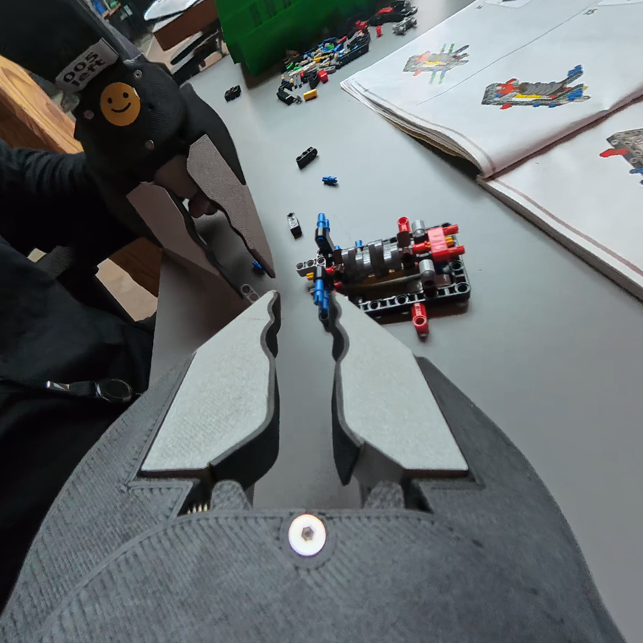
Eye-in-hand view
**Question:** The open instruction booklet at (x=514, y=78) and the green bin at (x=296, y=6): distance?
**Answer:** Roughly 14.7 inches in a straight line.

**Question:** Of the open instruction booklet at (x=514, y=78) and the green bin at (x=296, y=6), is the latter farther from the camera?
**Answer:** Yes

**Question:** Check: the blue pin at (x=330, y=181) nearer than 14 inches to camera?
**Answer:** Yes

